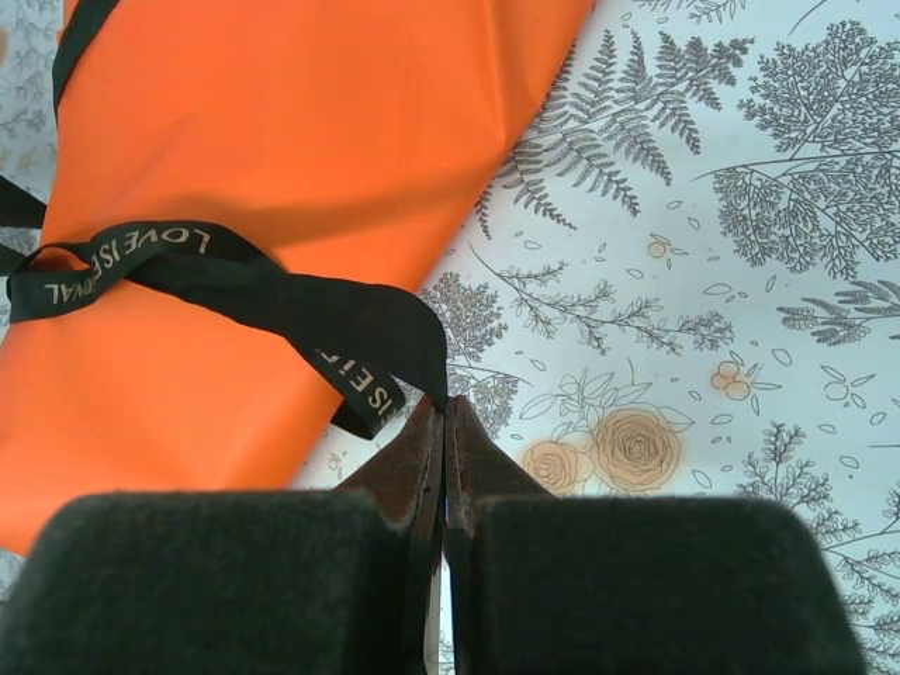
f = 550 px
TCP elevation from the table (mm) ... 131
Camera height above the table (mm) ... 270
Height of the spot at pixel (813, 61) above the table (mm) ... 0
